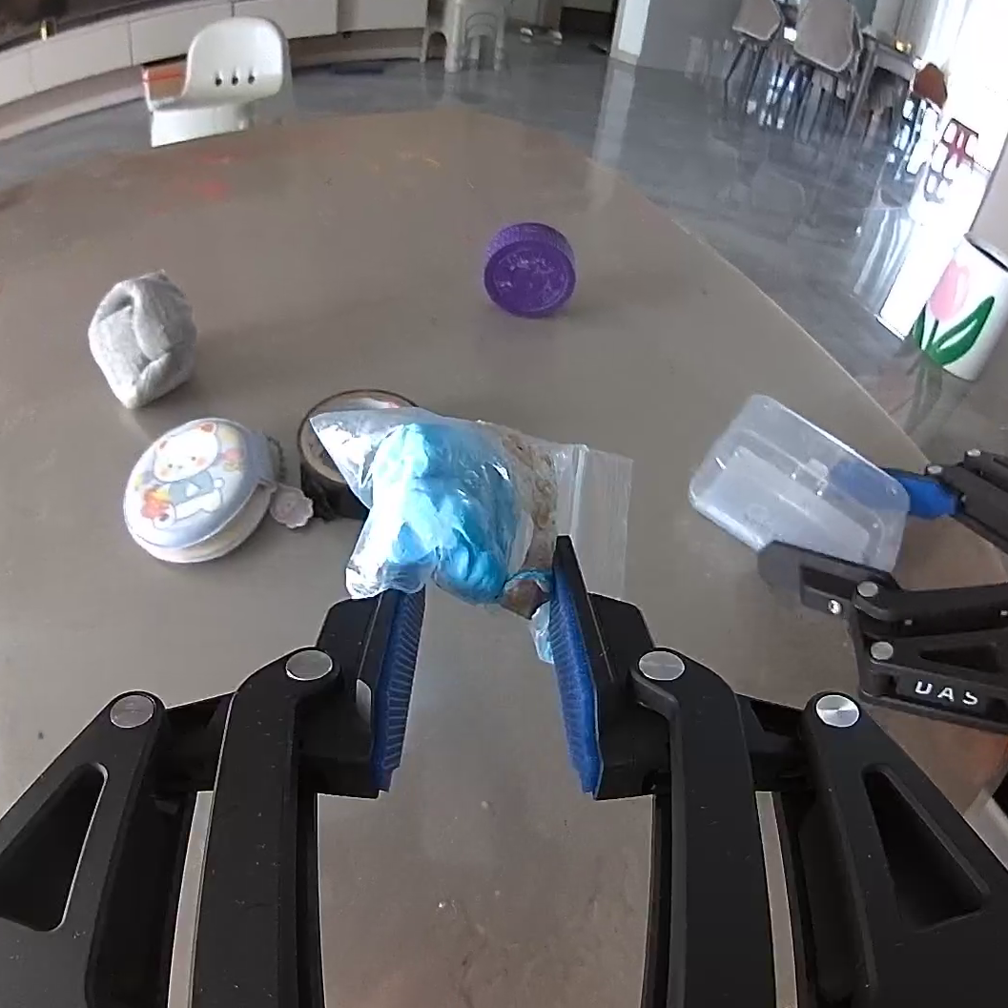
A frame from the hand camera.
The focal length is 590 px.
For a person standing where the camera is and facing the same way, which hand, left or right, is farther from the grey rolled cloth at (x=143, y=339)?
right
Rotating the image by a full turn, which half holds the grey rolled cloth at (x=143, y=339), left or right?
left
